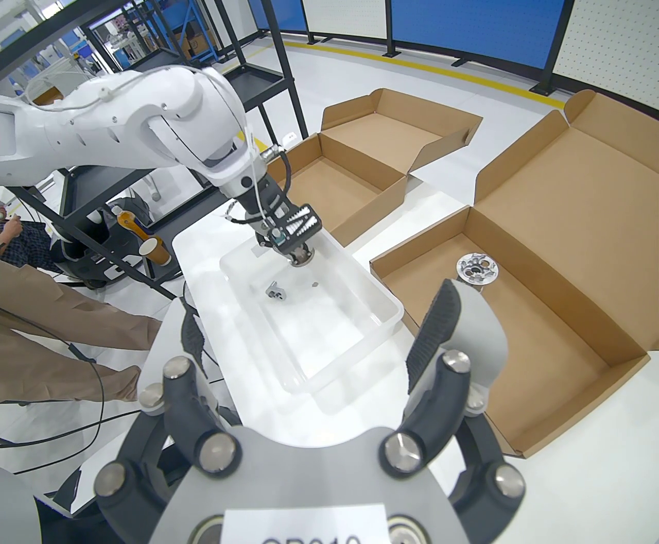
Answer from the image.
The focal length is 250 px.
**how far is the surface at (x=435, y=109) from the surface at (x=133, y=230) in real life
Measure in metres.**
1.089 metres.

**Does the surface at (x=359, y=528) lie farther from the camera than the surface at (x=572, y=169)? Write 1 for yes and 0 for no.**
0

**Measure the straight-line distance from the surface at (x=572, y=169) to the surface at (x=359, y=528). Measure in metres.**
0.538 metres.

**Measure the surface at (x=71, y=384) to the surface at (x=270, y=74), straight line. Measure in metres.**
1.186 metres.

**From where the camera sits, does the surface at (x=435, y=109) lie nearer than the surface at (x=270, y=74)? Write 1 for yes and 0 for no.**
1

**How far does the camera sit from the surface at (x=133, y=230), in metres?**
0.930 metres.

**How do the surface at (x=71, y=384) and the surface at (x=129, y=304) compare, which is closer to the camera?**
The surface at (x=71, y=384).

